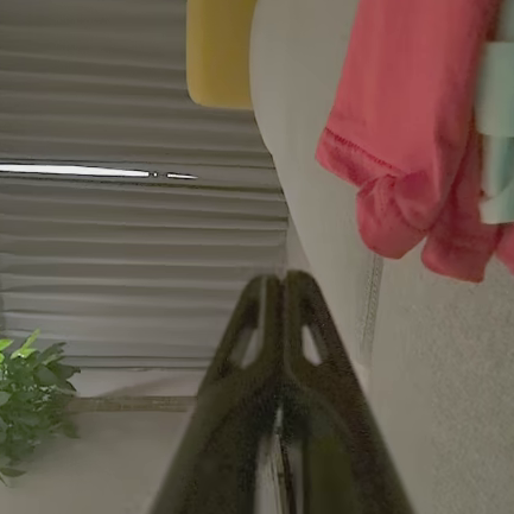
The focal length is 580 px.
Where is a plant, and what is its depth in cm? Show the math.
Location: (18, 391)
Edges: (17, 348), (19, 475)
Apparent size = √((19 − 17)² + (475 − 348)²) = 127 px
Real size ≈ 71.8 cm
Depth = focal length × real size / apparent size = 580 × 71.8 / 127 = 327.9 cm
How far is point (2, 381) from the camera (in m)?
3.311
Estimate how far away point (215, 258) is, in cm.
402.2
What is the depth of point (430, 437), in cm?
30.1
